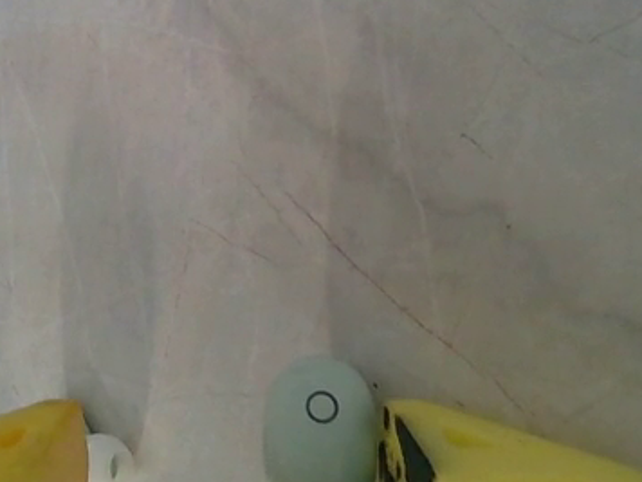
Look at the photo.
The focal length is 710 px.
Find the depth of the pale earbud at (320,454). Answer in cm. A rough figure will do. Tell me briefly. Answer: About 10 centimeters.
Could you estimate how far the point at (139,194) is from the camera, in cm? A rough figure will do. Answer in a sentence. Answer: The camera is 13 centimeters from the point at (139,194).
Which is closer: the point at (377,352), the point at (44,154)? Tell me briefly. Answer: Should be the point at (377,352).
Give the 3D distance separating the point at (44,154) and the pale earbud at (320,454). Answer in cm. A rough figure will do. Tell me briefly. Answer: roughly 8 centimeters
Report the depth value at the point at (448,179). Answer in cm. A rough figure will do. Tell me briefly. Answer: 9 centimeters.
The point at (137,73) — depth, in cm? A rough figure will do. Tell me briefly. Answer: Somewhere near 12 centimeters.
The point at (599,331) is how far from the camera, in cm? A rough figure will do. Tell me briefly. Answer: Looks like 8 centimeters.
Does the point at (202,324) sit beyond the 5 centimeters mark from the camera? Answer: Yes.
